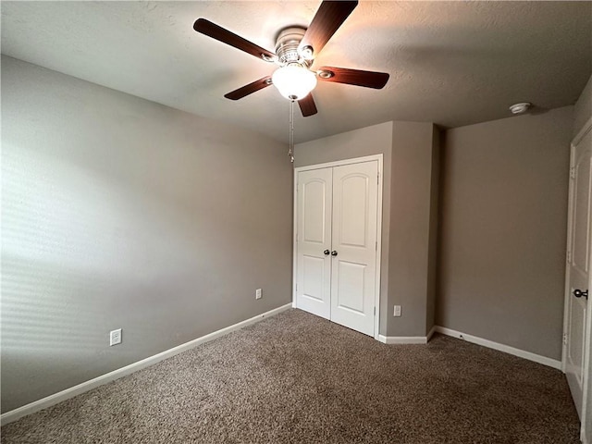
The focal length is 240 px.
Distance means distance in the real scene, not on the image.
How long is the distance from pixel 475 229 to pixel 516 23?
1.95 m

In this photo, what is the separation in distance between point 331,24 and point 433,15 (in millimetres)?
582

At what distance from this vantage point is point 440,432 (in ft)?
5.09

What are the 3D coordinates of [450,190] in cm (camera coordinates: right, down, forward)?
(175, -36, 277)

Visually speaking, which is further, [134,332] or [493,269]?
[493,269]

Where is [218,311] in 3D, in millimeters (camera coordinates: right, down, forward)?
(-861, 996, 2729)

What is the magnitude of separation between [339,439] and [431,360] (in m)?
1.31

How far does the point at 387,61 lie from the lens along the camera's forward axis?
156 cm

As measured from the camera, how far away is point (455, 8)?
1156 mm

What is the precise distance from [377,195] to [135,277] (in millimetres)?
2509

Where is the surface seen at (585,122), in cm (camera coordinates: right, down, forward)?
(214, -73, 181)

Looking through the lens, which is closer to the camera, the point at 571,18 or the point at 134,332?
the point at 571,18

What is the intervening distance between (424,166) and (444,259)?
3.62ft

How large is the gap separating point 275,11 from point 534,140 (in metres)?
2.61

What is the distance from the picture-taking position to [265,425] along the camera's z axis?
5.20 feet

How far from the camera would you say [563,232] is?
7.21ft

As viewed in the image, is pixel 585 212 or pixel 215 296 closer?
pixel 585 212

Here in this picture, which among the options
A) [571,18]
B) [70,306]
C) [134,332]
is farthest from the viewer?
[134,332]

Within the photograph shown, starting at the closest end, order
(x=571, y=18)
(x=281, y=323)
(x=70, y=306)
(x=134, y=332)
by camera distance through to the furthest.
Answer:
(x=571, y=18)
(x=70, y=306)
(x=134, y=332)
(x=281, y=323)

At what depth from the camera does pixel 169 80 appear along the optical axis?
1.84 meters

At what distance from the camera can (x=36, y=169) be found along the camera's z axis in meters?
1.68

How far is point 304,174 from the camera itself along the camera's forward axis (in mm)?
3406

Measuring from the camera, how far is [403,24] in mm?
1254
